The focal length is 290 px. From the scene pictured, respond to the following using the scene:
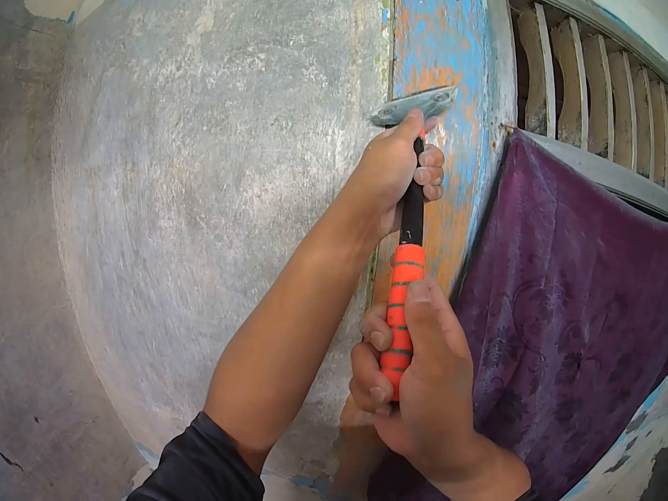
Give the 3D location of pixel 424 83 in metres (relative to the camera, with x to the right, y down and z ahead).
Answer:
(0.112, -0.207, 0.300)

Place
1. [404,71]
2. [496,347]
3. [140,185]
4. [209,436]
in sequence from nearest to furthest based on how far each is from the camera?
1. [209,436]
2. [404,71]
3. [496,347]
4. [140,185]

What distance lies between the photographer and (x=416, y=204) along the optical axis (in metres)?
0.23

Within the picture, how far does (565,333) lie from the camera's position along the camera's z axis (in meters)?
0.32

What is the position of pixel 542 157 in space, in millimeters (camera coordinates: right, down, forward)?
(264, -118, 277)

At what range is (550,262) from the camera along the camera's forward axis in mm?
303

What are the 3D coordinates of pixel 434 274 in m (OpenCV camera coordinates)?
(0.135, 0.031, 0.365)

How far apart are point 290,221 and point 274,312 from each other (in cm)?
17.1

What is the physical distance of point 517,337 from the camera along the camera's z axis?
0.34 meters

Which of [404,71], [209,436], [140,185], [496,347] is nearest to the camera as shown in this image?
[209,436]

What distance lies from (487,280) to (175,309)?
498 mm

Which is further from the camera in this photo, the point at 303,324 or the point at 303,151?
the point at 303,151

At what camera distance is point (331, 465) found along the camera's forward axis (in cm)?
52.0

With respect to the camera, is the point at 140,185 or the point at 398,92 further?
the point at 140,185

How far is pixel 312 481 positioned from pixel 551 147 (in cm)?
86.5

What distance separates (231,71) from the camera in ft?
1.06

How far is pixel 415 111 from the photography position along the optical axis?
25.1cm

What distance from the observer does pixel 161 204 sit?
396 millimetres

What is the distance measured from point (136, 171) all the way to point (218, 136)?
175 millimetres

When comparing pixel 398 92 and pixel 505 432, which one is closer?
pixel 398 92

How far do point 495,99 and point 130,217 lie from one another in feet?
1.98

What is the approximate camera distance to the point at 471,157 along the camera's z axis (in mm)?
319

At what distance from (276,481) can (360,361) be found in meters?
0.70
